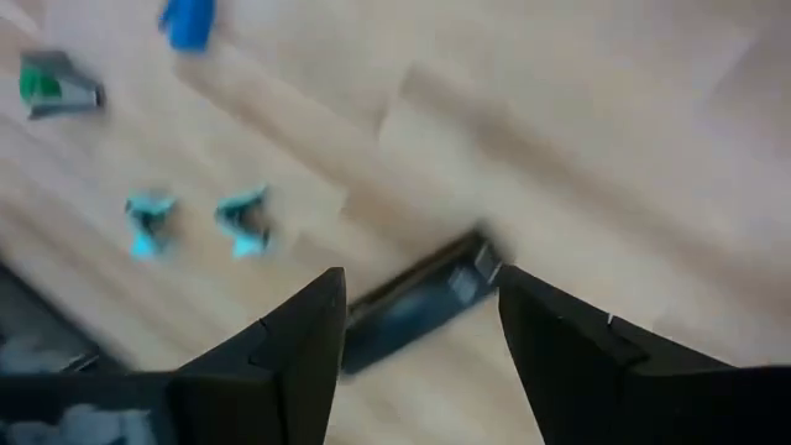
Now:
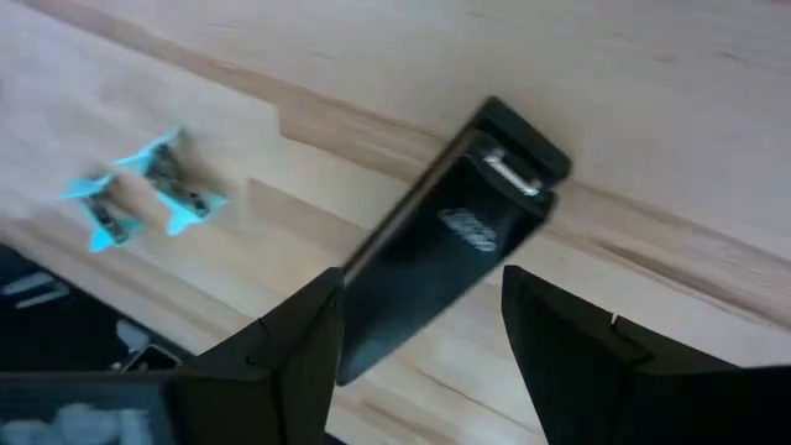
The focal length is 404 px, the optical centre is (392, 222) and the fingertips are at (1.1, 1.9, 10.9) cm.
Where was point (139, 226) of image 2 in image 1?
[173, 247]
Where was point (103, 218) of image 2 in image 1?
[152, 233]
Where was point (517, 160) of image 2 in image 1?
[491, 254]
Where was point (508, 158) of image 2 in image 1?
[487, 255]
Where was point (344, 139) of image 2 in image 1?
[382, 222]
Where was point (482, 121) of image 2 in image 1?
[475, 231]
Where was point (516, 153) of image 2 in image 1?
[490, 253]
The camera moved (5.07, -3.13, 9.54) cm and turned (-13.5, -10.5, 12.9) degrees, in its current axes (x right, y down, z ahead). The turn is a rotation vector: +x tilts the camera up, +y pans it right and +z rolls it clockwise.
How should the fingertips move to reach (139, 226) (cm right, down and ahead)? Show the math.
In image 1: (173, 247)
Lens distortion: small
Without the rotation = (173, 247) rotated by (13.5, 10.5, -12.9) degrees = (260, 190)
Parallax in x = 260 − 139 = 121 px
Pixels from centre = 260 − 392 = -132 px
Depth = (focal length × move right − pixels from centre × move ahead) / parallax = (404 × 5.07 − (-132) × 9.54) / 121 = (2048.28 − (-1259.28)) / 121 = 3307.56 / 121 = 27.3 cm
Right of the camera ≈ -17.3 cm
Down from the camera ≈ 0.3 cm
From the fingertips = (right, down, depth) − fingertips = (-17.3, 0.3, 27.3) − (1.1, 1.9, 10.9) = (-18.4, -1.6, 16.4) cm
Between the fingers? no
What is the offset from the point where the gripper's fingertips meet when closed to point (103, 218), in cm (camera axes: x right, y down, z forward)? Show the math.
In image 1: (152, 233)
Lens distortion: small
Without the rotation = (152, 233) rotated by (13.5, 10.5, -12.9) degrees = (239, 182)
Parallax in x = 239 − 103 = 136 px
Pixels from centre = 239 − 392 = -153 px
Depth = (focal length × move right − pixels from centre × move ahead) / parallax = (404 × 5.07 − (-153) × 9.54) / 136 = (2048.28 − (-1459.62)) / 136 = 3507.9 / 136 = 25.8 cm
Right of the camera ≈ -18.7 cm
Down from the camera ≈ -0.3 cm
From the fingertips = (right, down, depth) − fingertips = (-18.7, -0.3, 25.8) − (1.1, 1.9, 10.9) = (-19.8, -2.2, 14.9) cm
Between the fingers? no
